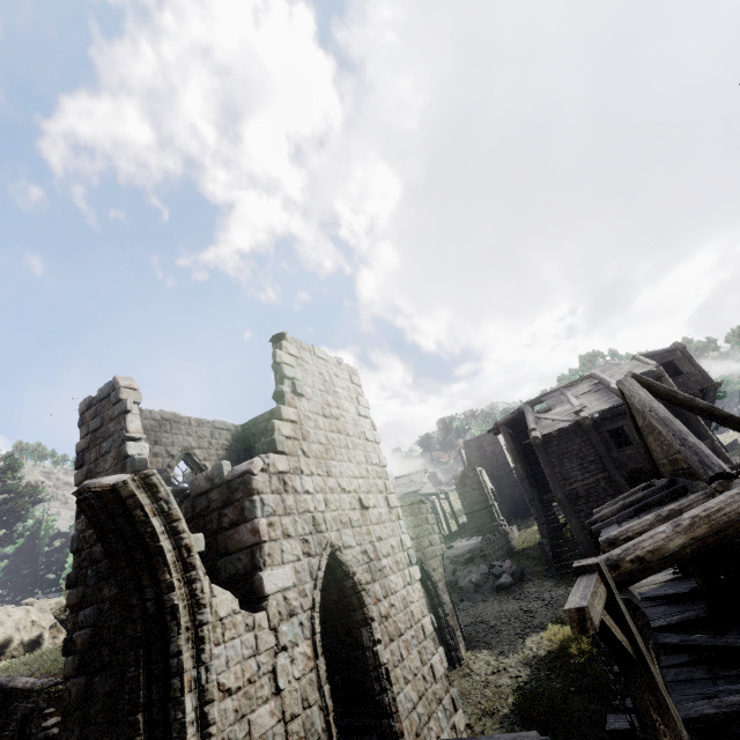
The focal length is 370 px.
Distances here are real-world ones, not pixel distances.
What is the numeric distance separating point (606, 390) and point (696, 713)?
1731 cm

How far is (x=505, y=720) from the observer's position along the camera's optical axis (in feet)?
32.5

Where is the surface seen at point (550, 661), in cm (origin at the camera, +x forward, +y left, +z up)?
(1177, -576, -929)

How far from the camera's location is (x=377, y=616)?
8227mm

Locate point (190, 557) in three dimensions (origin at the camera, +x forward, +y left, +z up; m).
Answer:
(5.05, 2.45, -2.56)

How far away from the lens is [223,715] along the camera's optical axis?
4738 mm

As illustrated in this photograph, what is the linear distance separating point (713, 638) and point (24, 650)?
124ft

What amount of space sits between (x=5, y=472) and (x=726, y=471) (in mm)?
55576

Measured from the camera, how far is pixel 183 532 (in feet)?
16.8

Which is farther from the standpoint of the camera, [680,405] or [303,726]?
[680,405]

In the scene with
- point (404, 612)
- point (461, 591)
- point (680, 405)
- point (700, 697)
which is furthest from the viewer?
point (461, 591)

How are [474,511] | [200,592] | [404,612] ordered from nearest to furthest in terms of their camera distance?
[200,592]
[404,612]
[474,511]

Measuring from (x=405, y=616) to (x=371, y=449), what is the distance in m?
4.52

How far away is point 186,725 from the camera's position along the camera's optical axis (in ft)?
13.8

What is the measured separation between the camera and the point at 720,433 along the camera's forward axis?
176 ft

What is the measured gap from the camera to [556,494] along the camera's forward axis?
18.5m

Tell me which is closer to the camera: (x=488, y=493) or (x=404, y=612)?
(x=404, y=612)

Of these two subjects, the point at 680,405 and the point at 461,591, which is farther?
the point at 461,591

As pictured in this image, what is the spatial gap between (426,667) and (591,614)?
26.0 ft

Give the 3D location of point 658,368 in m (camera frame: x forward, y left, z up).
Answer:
(20.27, -15.80, 0.09)

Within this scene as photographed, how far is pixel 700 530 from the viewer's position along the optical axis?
477 cm

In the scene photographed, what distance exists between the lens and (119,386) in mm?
9891

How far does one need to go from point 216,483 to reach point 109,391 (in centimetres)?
521
